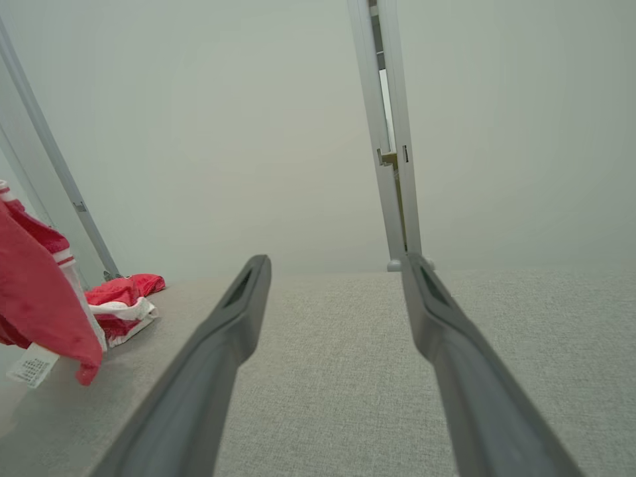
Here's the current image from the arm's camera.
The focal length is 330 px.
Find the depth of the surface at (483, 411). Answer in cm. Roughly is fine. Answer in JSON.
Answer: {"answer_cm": 6}
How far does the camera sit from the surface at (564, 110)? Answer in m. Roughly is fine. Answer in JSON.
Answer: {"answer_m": 0.55}
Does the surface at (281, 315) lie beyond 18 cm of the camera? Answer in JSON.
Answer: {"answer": true}
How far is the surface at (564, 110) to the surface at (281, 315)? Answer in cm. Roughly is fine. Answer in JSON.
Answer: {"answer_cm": 59}
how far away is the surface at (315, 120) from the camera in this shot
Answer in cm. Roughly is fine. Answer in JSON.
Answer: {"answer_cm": 70}
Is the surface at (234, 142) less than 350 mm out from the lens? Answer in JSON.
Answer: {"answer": false}
